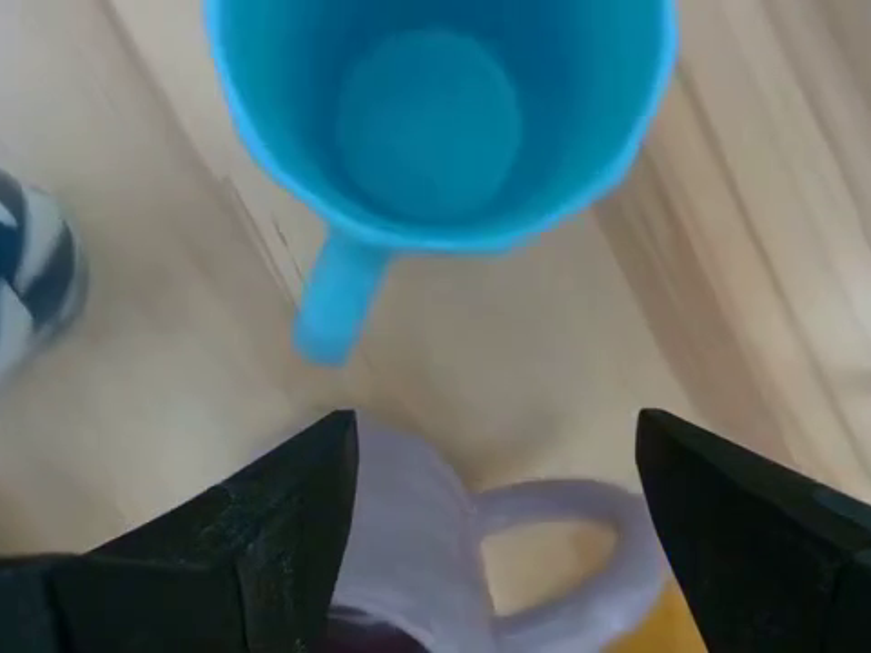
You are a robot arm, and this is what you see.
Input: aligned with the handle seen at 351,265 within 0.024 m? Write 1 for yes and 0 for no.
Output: 0
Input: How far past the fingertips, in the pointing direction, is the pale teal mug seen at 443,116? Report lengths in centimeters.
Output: about 11.1 cm
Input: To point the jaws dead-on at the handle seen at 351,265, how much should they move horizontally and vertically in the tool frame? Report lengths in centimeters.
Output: left by 3.0 cm / up by 2.7 cm
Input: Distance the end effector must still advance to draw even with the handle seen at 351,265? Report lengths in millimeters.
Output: about 17 mm
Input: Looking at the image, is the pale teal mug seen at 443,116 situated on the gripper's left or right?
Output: left
